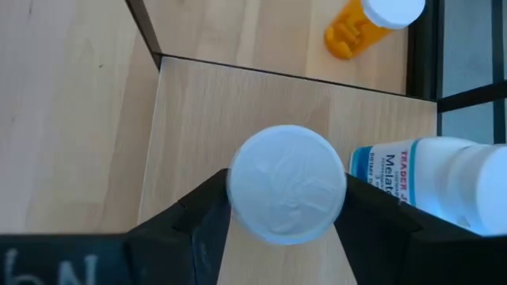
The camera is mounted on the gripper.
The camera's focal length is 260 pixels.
In the camera image, which one lacks the other on its left side: the white labelled bottle at (428, 178) or the white cap at (287, 194)?
A. the white cap
B. the white labelled bottle
=> A
Wedging a spacer between the white cap at (287, 194) and the white labelled bottle at (428, 178), should it be placed just right or left of the white cap at (287, 194) in the image?
A. left
B. right
=> B
